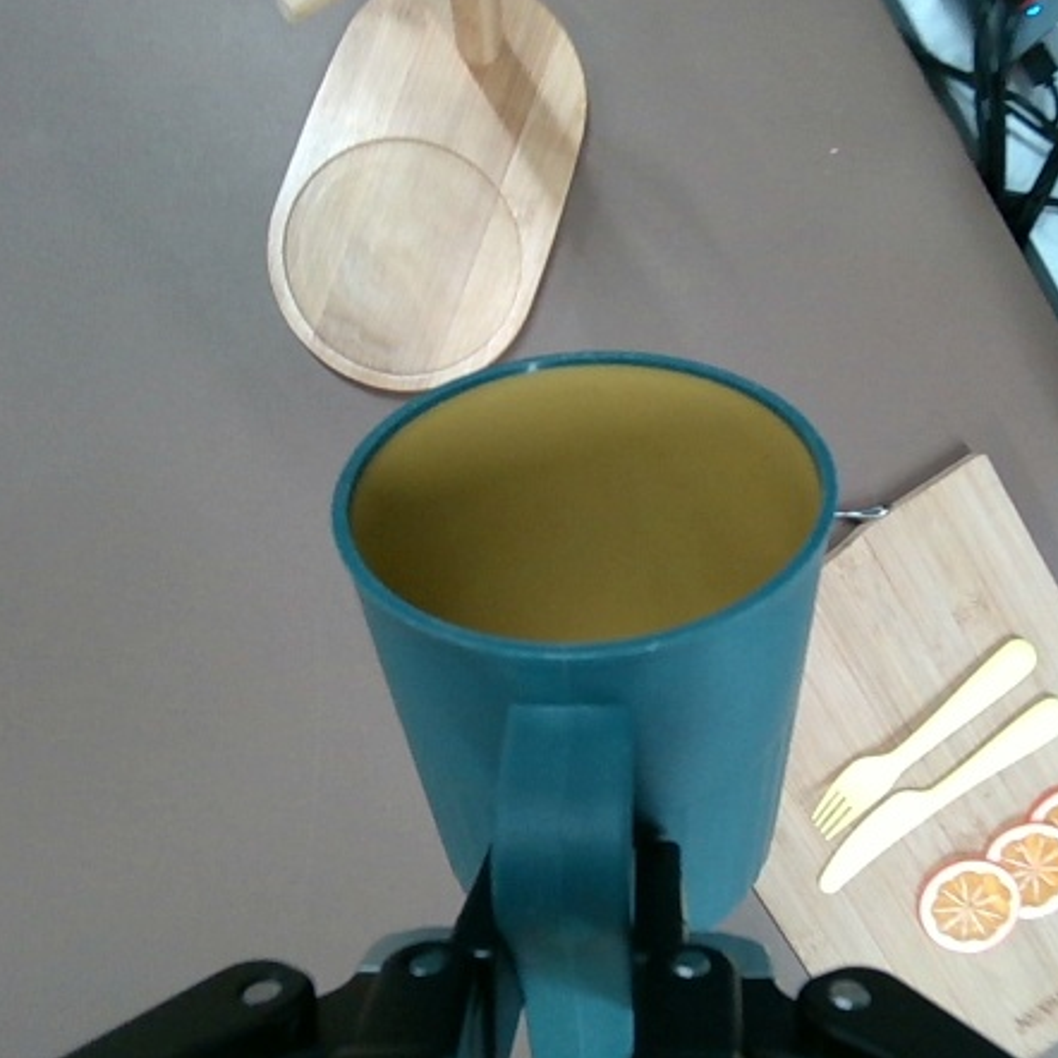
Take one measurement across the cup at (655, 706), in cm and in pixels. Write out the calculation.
True span ≈ 11.1 cm
Endpoints: (533, 359), (727, 910)
Span in pixels = √((727 − 533)² + (910 − 359)²) = 584 px
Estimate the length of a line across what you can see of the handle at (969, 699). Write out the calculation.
True span ≈ 9.8 cm
Endpoints: (901, 759), (1031, 646)
Span in pixels = √((1031 − 901)² + (759 − 646)²) = 172 px
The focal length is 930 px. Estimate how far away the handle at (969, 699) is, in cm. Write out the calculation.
Distance = focal length × true span / span in pixels = 930 × 9.8 / 172 = 53.0 cm
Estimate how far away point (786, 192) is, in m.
0.509
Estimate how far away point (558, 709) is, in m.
0.128
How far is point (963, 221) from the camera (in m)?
0.522
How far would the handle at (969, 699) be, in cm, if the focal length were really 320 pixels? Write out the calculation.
Distance = focal length × true span / span in pixels = 320 × 9.8 / 172 = 18.2 cm
